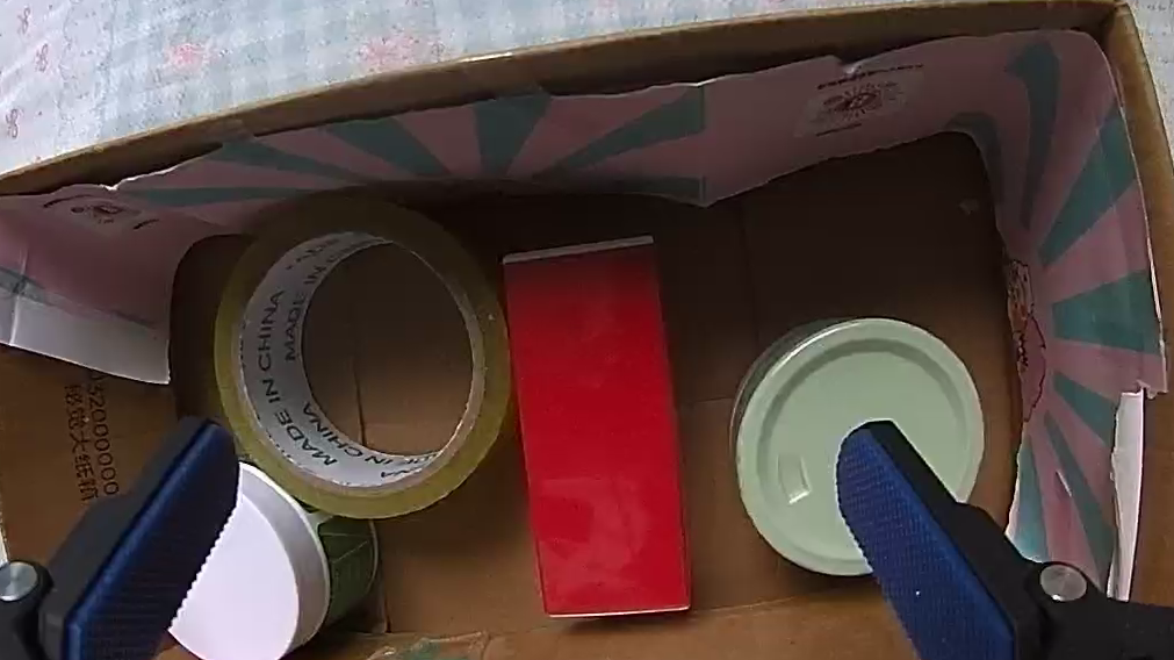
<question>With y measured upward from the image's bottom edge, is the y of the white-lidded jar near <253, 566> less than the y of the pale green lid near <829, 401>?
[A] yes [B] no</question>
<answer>[A]</answer>
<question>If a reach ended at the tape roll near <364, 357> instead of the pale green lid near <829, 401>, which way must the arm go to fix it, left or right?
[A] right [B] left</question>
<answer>[A]</answer>
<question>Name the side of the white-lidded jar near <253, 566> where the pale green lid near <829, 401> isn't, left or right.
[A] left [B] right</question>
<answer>[A]</answer>
